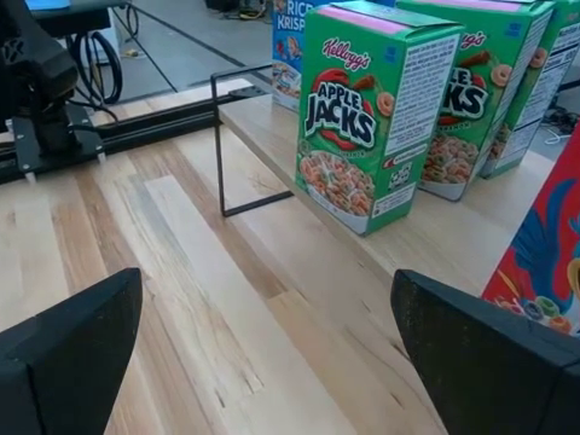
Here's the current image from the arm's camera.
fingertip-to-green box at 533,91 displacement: 18.3cm to the right / 4.6cm up / 16.9cm forward.
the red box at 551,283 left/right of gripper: Right.
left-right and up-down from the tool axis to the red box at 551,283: 12.5cm to the right / 2.7cm down.
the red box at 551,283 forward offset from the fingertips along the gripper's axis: 5.0cm.
